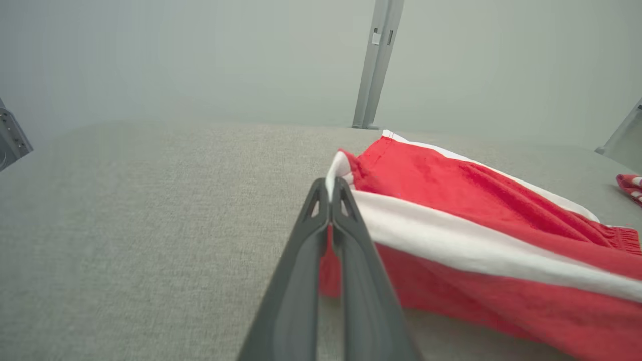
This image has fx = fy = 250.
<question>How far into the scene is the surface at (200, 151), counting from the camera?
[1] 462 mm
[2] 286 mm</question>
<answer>2</answer>
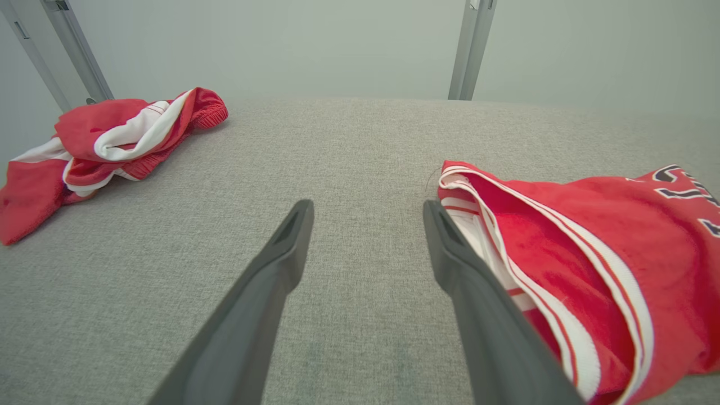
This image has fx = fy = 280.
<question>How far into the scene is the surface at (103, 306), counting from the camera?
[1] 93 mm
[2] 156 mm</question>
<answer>2</answer>
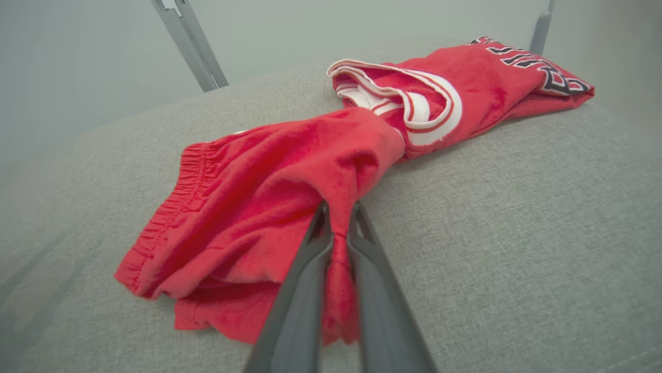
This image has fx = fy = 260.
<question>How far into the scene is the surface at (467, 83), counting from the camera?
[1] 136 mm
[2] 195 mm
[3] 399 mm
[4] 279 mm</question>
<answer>2</answer>
